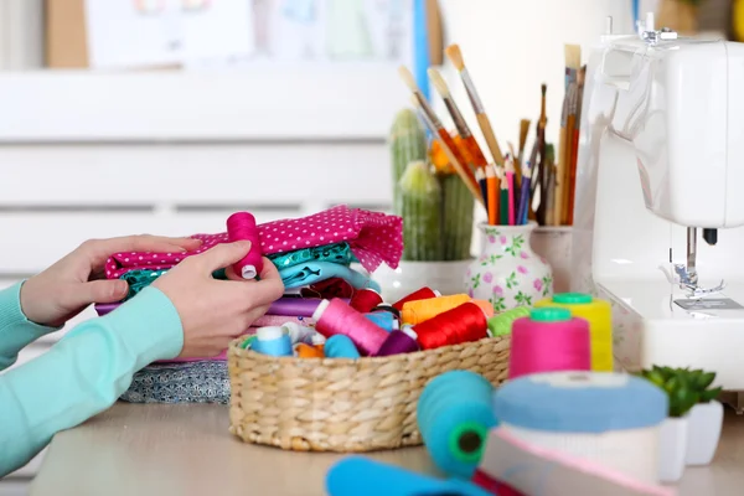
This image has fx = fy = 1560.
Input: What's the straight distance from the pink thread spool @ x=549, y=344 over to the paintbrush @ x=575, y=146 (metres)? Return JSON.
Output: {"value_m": 0.737}
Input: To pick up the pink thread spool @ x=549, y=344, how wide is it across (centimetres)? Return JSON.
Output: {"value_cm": 6.2}
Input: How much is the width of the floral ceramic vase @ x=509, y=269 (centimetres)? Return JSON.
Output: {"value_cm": 9.6}
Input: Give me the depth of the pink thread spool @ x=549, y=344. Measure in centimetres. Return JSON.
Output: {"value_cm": 122.5}
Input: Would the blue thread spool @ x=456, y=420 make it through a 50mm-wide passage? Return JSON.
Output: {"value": false}
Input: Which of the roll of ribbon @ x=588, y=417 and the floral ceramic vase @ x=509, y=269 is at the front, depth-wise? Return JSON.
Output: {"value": "roll of ribbon"}
